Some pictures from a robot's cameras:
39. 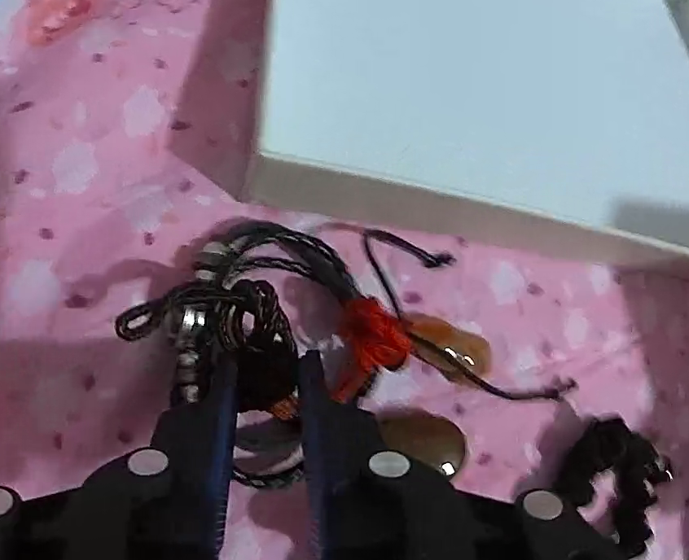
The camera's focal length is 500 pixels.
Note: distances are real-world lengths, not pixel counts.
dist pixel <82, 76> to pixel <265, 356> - 10.6 cm
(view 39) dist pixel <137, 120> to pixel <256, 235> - 5.3 cm
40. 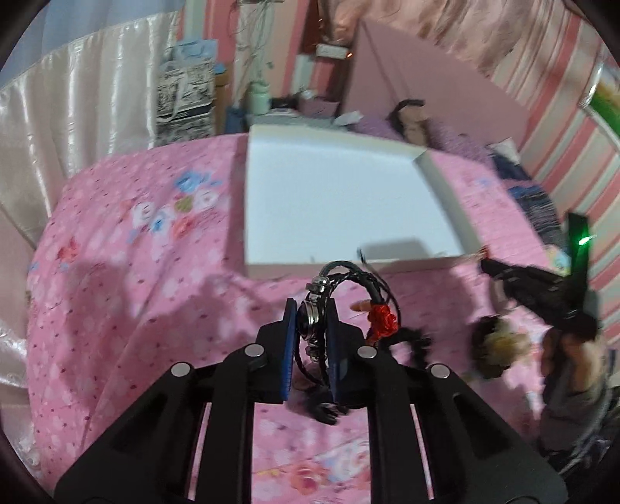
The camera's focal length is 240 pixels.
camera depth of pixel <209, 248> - 23.7 cm
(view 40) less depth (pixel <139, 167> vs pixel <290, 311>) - pixel <290, 311>
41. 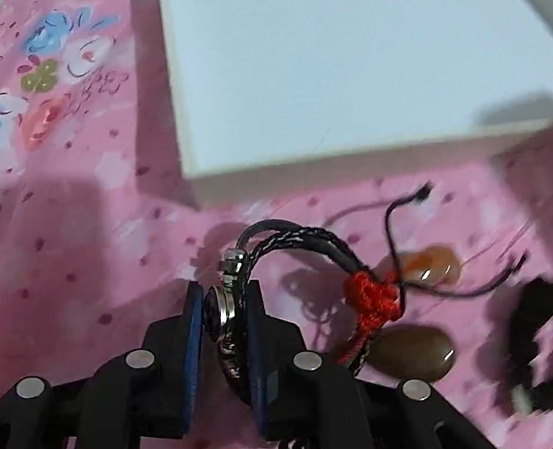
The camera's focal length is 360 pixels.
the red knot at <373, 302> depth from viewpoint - 11.2 cm
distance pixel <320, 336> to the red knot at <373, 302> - 2.9 cm
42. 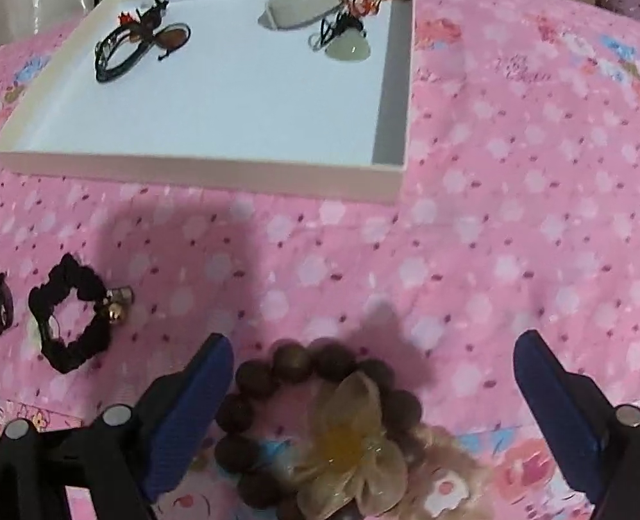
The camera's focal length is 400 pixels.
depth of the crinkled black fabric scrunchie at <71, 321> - 20.9 cm
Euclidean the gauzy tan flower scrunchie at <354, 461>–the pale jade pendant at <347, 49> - 27.1 cm
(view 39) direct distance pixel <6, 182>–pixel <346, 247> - 10.8 cm
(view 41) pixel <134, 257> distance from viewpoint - 13.2 cm
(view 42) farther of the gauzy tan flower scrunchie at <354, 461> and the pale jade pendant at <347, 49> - the pale jade pendant
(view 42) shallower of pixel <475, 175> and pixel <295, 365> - pixel <295, 365>
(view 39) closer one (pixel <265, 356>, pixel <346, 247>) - pixel <265, 356>
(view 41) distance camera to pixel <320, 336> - 13.0 cm
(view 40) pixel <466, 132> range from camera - 129.6 cm
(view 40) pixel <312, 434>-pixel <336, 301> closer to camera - pixel <312, 434>
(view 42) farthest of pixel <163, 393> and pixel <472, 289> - pixel <472, 289>
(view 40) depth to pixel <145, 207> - 24.2 cm
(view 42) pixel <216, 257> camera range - 21.8 cm
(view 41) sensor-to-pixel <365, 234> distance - 14.5 cm
